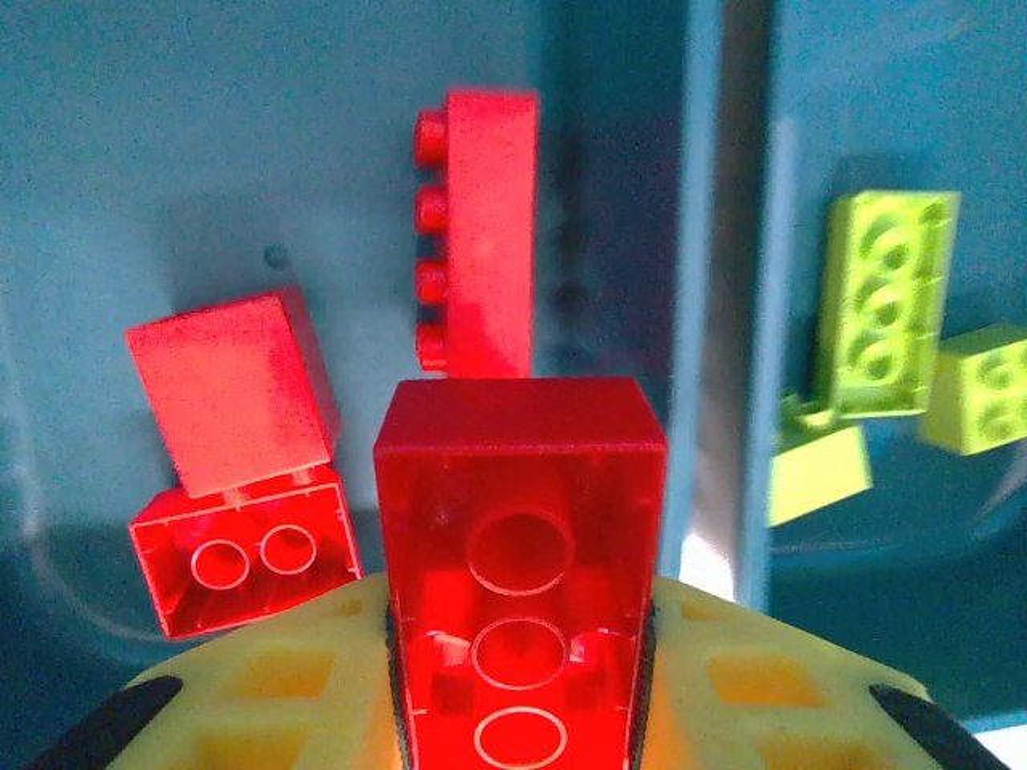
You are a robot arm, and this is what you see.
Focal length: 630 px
To keep the red lego at [522, 485] from colliding with the larger light green plastic brick at [889, 239], which sideways direction in the image should it not be moved, left or right?
right
To get the larger light green plastic brick at [889, 239] sliding away from the red lego at [522, 485], which side of it do I hit, right or left, camera view?
left
First claim: the larger light green plastic brick at [889, 239] is not nearer the camera than the red lego at [522, 485]. Second claim: the red lego at [522, 485] is not nearer the camera than the larger light green plastic brick at [889, 239]. Which is mistaken, the second claim or the first claim?
the second claim
